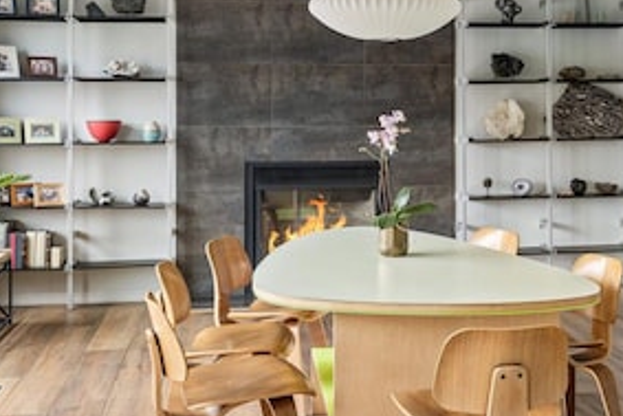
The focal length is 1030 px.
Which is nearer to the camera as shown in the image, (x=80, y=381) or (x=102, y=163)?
(x=80, y=381)

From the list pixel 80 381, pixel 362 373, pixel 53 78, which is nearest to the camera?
pixel 362 373

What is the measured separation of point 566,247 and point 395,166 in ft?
4.63

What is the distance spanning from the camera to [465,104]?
7.51m

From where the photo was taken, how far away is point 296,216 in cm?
749

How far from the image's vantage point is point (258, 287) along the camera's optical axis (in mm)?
3568

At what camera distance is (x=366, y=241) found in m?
4.80

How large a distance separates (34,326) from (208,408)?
356 cm

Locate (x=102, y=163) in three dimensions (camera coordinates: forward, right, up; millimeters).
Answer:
(7359, -1429, 314)

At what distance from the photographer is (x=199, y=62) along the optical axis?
7290 millimetres

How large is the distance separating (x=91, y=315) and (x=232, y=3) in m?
2.31

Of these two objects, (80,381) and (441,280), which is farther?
(80,381)

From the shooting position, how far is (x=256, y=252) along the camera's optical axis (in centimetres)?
741

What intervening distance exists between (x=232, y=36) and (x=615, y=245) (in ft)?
10.5

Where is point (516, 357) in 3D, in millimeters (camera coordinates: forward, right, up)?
(2832, 561, -409)

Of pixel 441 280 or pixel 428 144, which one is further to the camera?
pixel 428 144

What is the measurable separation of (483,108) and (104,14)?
2.76m

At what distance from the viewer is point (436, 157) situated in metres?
7.53

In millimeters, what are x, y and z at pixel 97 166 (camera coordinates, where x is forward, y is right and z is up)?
(7360, -1458, 299)

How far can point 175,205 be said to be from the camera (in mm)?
7335

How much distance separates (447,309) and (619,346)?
9.58 ft

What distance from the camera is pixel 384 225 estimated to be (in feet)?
14.0

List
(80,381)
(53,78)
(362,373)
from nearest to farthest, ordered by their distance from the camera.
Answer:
(362,373) < (80,381) < (53,78)
